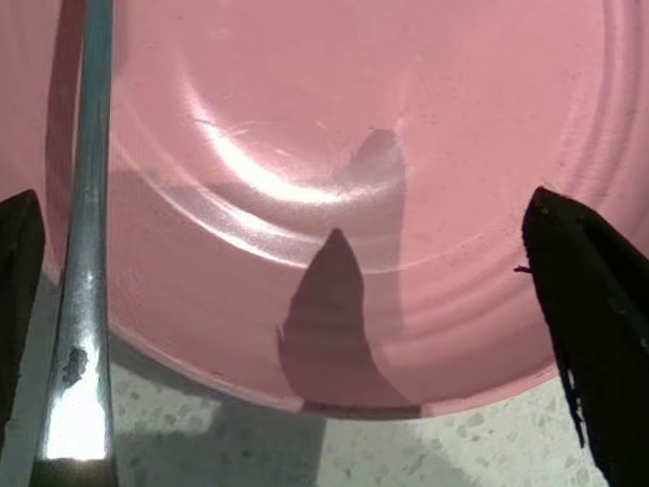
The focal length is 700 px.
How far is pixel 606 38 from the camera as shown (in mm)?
189

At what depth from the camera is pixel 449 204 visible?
0.570ft

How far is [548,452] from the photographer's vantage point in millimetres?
195

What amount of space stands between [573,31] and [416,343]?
9.1cm

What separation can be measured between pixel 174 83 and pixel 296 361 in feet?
0.22

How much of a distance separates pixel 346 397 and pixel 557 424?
0.08m

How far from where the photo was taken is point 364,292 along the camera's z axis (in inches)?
6.39

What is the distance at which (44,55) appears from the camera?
0.14 meters

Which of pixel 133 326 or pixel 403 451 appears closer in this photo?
pixel 133 326

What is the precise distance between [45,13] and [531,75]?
0.388ft

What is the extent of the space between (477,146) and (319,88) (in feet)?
0.14

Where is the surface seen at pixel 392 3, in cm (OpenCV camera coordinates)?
(1.5, -5.8, 17.5)

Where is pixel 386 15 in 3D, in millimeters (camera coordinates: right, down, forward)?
(14, -55, 174)

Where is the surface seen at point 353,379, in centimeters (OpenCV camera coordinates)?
(0.5, 2.9, 14.9)

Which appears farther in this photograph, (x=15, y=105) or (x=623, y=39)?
(x=623, y=39)

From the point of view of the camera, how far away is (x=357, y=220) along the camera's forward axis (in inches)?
6.56

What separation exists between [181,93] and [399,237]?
6.0 centimetres

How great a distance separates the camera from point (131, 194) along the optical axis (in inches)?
5.69

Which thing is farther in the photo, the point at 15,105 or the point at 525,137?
the point at 525,137

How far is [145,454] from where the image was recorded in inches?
5.95

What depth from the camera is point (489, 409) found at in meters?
0.19
